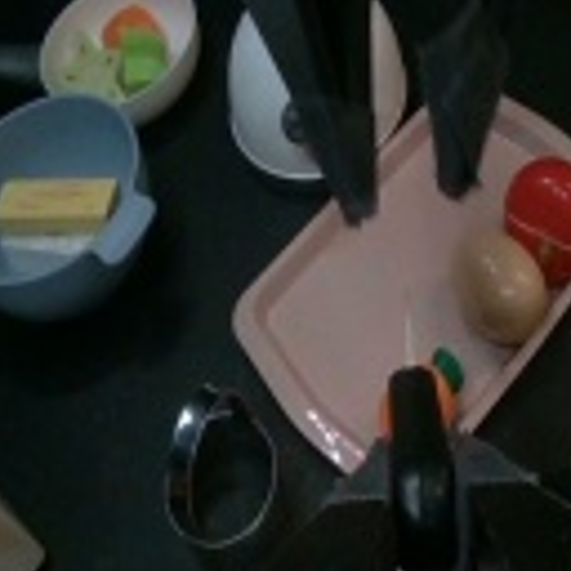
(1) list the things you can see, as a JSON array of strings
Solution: ["pink tray", "brown egg", "red round object", "orange object with green top", "blue bowl", "yellow block", "white bowl with green and orange pieces", "white round object", "metal ring", "dark gripper fingers"]
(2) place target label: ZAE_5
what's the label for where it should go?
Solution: ZAE_5
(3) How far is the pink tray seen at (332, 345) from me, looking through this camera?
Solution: I'd say 41.3 cm.
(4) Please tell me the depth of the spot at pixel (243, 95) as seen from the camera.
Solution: 47.5 cm or so.
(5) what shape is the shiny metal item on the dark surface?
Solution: It's a rounded open ring.
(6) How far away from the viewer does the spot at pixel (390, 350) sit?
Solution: It's 40.3 cm away.
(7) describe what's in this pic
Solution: A wrist or gripper camera looks down at a dark surface with a pink tray holding an egg and other round items, plus bowls and a metal ring around it.
